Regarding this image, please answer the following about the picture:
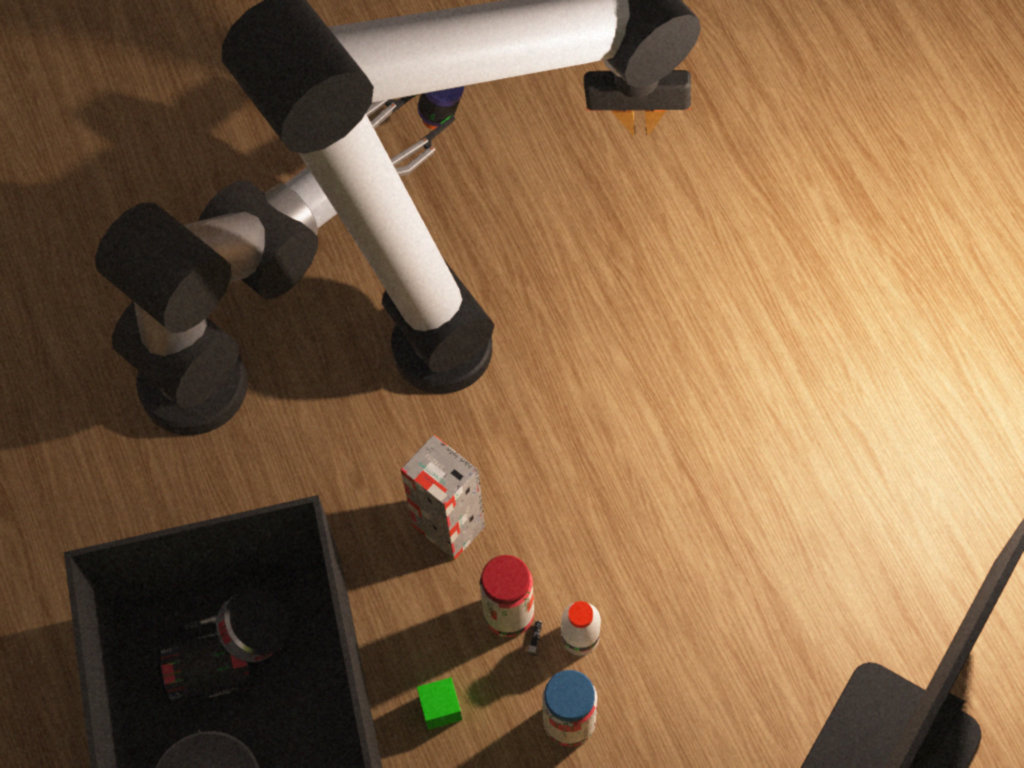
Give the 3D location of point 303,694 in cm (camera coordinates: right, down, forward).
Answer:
(-25.8, 38.5, 212.4)

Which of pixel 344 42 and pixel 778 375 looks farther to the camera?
pixel 778 375

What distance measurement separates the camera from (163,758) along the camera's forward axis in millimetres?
2045

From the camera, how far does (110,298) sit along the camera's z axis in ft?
7.791

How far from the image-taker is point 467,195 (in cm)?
243.0

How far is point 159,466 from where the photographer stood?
7.428 feet

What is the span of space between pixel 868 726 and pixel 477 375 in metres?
0.674

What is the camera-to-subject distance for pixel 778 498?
222.0cm

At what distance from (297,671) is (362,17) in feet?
3.299

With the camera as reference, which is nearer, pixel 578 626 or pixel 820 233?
pixel 578 626

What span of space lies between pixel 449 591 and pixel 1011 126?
1.052m

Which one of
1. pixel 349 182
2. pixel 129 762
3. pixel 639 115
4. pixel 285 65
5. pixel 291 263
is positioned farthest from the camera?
pixel 639 115

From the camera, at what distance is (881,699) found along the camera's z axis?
6.869ft

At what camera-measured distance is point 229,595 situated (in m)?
2.182

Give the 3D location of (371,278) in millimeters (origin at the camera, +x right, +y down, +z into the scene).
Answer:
(-195, -146, 2376)

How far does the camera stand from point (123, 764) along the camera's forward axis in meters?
2.018

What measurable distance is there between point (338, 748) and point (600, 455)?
50.6 centimetres

